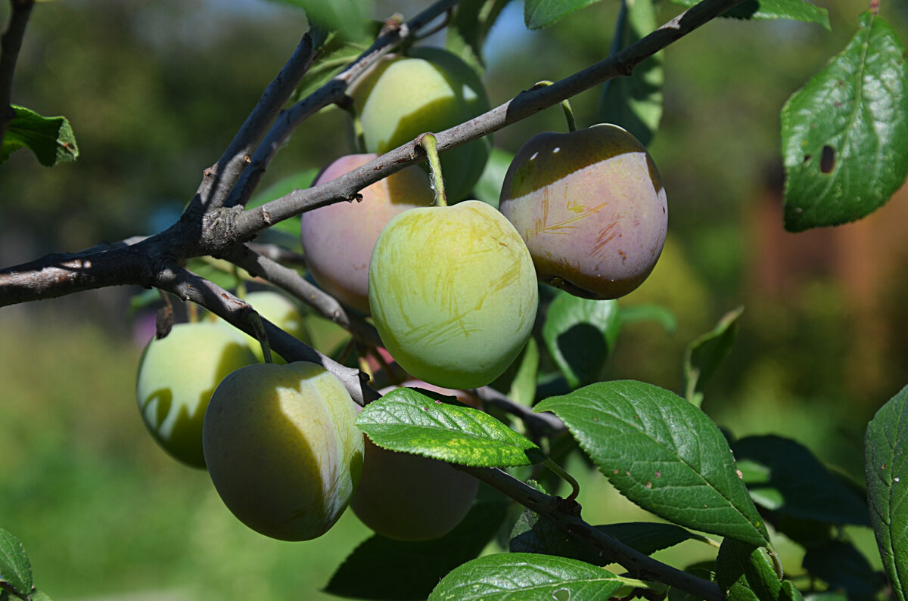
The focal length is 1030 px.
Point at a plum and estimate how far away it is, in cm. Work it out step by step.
Pixel: (587, 210)
Opposite edges: (544, 134), (632, 288)
Apparent size = √((632 − 544)² + (288 − 134)²) = 177 px
Physical size ≈ 4.5 cm
Distance from the camera = focal length × physical size / apparent size = 1030 × 4.5 / 177 = 26.2 cm
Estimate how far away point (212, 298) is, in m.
0.257
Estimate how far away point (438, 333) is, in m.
0.235
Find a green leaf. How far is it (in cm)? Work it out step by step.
Pixel: (661, 455)
Opposite edges: (573, 391), (768, 534)
Apparent size = √((768 − 573)² + (534 − 391)²) = 242 px
Physical size ≈ 5.6 cm
Distance from the camera = focal length × physical size / apparent size = 1030 × 5.6 / 242 = 23.8 cm
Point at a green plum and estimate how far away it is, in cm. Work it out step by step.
Pixel: (452, 293)
Opposite edges: (437, 208), (468, 388)
Apparent size = √((468 − 437)² + (388 − 208)²) = 183 px
Physical size ≈ 4.2 cm
Distance from the camera = focal length × physical size / apparent size = 1030 × 4.2 / 183 = 23.6 cm
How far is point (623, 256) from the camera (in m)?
0.265
